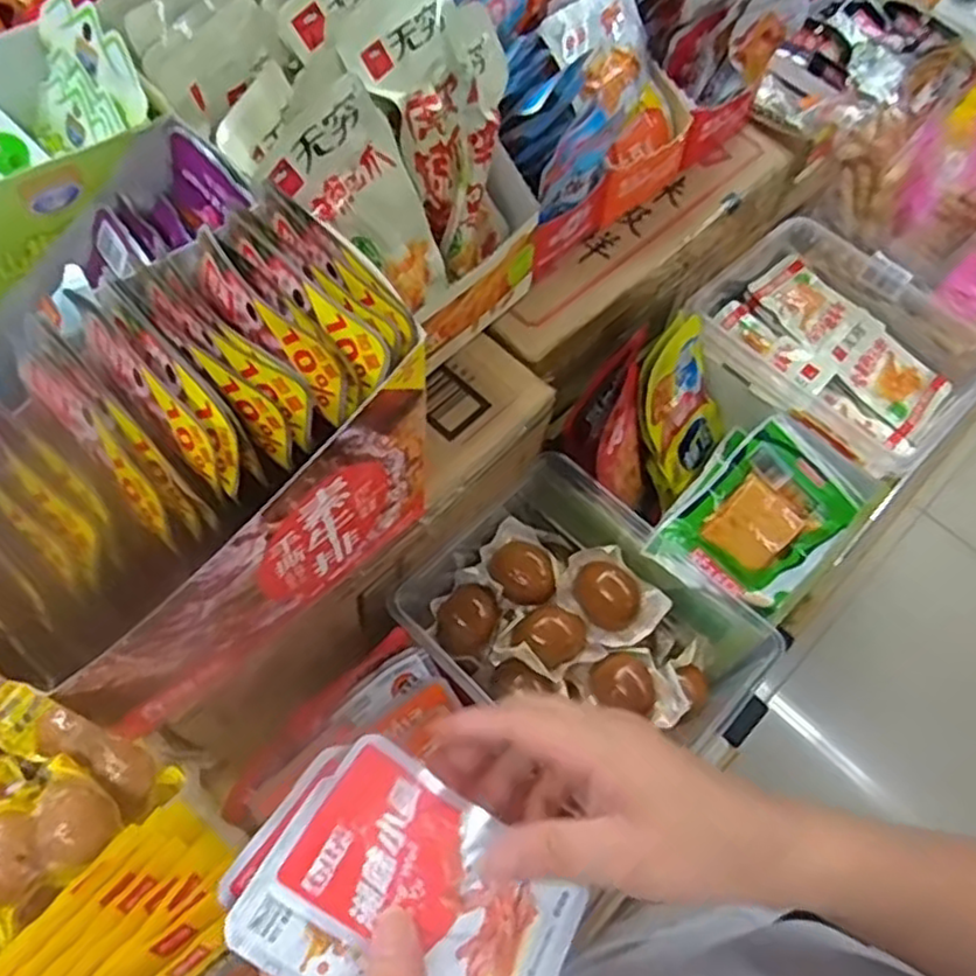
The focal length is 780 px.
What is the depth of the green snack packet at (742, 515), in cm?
52.6
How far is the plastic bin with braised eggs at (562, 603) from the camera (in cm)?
50.9
